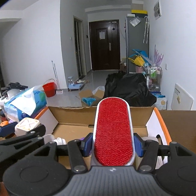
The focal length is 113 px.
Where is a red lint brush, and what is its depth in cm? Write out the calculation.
Pixel: (113, 133)
Opposite edges: (93, 131), (133, 132)
Size in the image = √((133 − 93)² + (132 − 131)²) = 40 px
True size ≈ 4.8 cm
Depth = focal length × true size / size in the image = 113 × 4.8 / 40 = 13.6 cm
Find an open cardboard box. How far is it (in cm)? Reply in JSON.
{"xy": [143, 119], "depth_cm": 31.2}
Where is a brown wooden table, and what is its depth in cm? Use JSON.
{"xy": [195, 143], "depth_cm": 25.0}
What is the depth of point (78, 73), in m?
3.353
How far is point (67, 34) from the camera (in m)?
2.217
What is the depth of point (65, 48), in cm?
224.0
